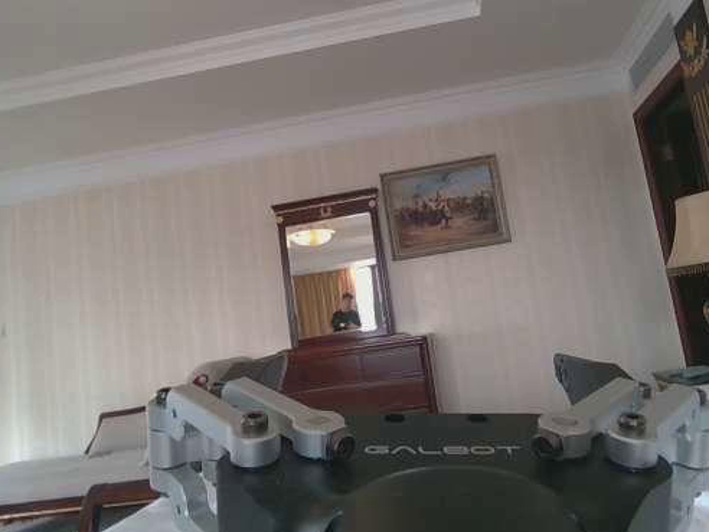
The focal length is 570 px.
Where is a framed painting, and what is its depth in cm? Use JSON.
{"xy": [446, 208], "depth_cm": 373.6}
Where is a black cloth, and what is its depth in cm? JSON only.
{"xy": [342, 320], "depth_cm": 370.2}
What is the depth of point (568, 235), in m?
3.625
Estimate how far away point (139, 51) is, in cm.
298.4
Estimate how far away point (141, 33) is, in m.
2.824
